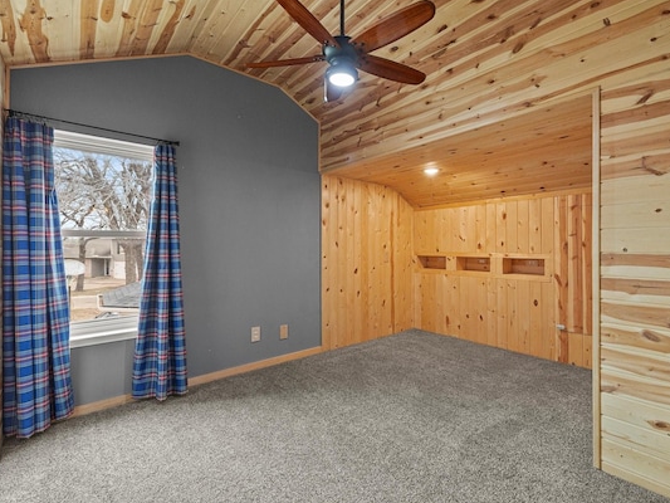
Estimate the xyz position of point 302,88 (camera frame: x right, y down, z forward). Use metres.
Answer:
(-0.30, -1.55, 3.52)

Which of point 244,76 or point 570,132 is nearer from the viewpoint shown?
point 570,132

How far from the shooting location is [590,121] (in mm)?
2194

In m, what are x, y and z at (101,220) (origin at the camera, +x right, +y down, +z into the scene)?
(-1.71, -0.23, 2.83)

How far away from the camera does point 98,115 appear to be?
272cm

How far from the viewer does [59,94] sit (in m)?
2.56

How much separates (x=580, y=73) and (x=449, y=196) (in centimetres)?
246

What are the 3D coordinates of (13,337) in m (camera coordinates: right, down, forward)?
(-1.87, 0.50, 2.29)

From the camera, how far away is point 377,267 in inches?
178

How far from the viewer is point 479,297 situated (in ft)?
13.7

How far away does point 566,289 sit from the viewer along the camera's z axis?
11.3ft

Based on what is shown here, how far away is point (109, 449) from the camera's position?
2.20m

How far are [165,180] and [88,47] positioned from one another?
0.93 meters

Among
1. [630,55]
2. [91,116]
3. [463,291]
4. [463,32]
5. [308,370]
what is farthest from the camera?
[463,291]

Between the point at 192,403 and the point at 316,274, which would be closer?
the point at 192,403

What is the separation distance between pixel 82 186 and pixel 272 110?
1.71 m

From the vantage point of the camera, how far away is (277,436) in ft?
7.47

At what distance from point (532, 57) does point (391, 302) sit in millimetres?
3180

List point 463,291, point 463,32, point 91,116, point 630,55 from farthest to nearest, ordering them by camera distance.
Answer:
point 463,291
point 91,116
point 463,32
point 630,55

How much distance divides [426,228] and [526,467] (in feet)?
10.5

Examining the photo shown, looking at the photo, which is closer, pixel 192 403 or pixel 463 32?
pixel 463 32

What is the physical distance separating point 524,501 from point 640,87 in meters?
2.00

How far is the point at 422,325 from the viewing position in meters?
4.81
